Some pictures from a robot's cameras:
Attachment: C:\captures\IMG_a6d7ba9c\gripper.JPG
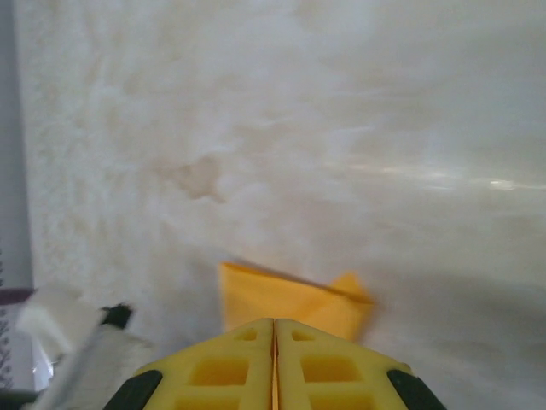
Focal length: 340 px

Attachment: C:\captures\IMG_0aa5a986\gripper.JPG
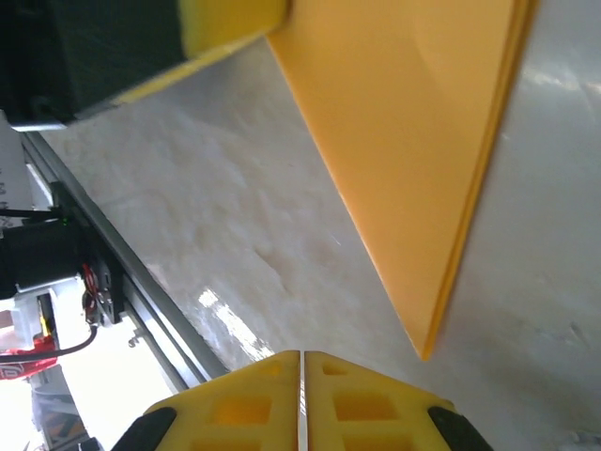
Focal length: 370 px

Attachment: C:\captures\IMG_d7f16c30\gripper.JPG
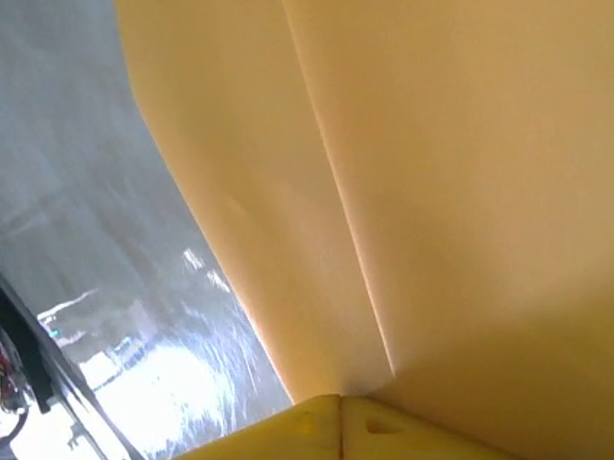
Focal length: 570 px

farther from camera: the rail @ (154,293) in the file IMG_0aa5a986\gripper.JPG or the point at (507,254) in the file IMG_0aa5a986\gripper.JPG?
Probably the rail @ (154,293) in the file IMG_0aa5a986\gripper.JPG.
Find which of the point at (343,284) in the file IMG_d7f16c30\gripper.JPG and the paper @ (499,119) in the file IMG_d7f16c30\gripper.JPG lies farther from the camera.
I think the point at (343,284) in the file IMG_d7f16c30\gripper.JPG.
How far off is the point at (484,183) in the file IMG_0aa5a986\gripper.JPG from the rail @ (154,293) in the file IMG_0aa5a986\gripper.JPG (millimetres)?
Around 243 mm.
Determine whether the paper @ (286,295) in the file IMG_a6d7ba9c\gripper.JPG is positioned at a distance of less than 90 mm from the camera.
No
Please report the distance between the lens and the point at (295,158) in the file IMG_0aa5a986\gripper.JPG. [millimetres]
Estimated at 130 mm.
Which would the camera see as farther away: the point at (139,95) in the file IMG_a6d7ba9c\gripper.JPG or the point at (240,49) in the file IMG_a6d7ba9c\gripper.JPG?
The point at (139,95) in the file IMG_a6d7ba9c\gripper.JPG is the farther one.
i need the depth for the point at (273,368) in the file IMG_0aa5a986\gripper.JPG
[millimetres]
Somewhere near 80 mm.
